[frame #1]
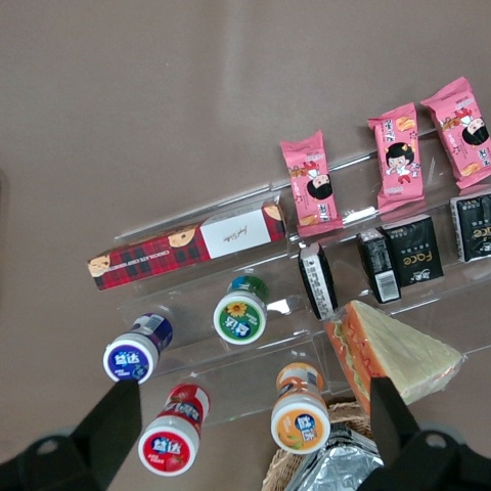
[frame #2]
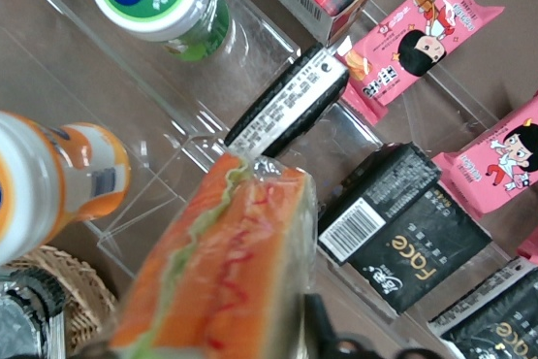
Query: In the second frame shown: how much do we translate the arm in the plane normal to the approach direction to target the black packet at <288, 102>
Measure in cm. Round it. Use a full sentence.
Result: In the wrist camera view, aligning the jaws with the black packet at <288, 102> takes a move of 3 cm right and 9 cm up.
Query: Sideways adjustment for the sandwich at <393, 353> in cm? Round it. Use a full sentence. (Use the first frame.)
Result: The TCP must translate sideways to align with the sandwich at <393, 353>, by 11 cm right.
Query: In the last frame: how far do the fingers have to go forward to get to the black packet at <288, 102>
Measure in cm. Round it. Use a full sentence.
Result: Along the gripper's pointing direction, the black packet at <288, 102> lies ahead of the fingertips by 5 cm.
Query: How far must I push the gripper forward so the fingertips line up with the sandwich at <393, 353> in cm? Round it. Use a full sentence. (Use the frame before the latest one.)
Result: The approach depth from the fingertips to the sandwich at <393, 353> is about 20 cm.
